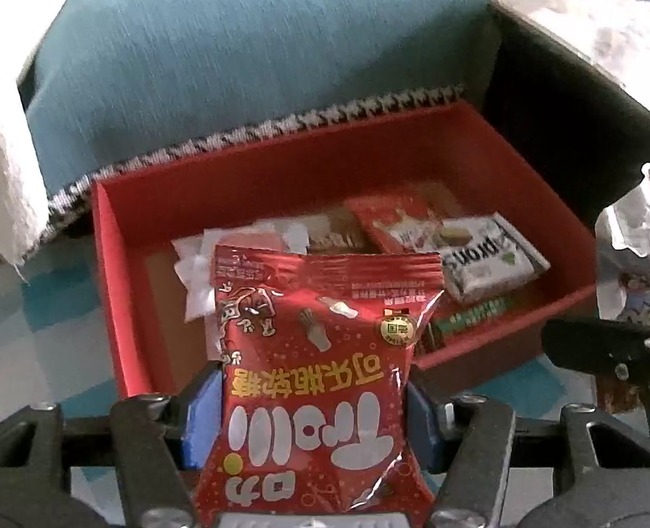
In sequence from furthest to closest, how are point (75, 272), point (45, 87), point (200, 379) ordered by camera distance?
point (75, 272), point (45, 87), point (200, 379)

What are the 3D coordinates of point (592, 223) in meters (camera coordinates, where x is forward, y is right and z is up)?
(0.363, 0.218, 0.032)

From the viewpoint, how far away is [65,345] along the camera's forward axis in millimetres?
288

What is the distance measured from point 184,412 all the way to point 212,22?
0.857 feet

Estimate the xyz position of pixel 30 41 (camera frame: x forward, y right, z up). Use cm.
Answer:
(27.4, -20.2, 15.3)

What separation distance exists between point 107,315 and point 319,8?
0.241m

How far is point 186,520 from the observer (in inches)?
2.38

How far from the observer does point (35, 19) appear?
274 mm

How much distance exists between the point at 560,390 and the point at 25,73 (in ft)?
1.379

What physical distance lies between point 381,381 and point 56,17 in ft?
1.118

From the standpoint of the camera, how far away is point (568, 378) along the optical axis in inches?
11.87

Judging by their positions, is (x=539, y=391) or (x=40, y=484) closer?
(x=40, y=484)

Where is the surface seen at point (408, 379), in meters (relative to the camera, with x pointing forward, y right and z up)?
(0.138, 0.024, -0.033)

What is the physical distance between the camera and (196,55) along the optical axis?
0.282 m

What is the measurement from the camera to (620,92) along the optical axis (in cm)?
27.8

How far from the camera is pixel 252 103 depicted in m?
0.313

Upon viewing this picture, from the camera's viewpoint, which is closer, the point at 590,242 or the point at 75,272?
the point at 590,242

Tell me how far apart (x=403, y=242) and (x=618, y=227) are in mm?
193

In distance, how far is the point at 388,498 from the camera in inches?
4.99

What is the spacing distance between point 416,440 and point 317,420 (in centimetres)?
3.2

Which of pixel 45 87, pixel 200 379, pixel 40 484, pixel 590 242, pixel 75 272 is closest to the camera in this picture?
pixel 40 484

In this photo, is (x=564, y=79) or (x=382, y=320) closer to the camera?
(x=382, y=320)

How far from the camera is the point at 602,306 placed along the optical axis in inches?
5.87
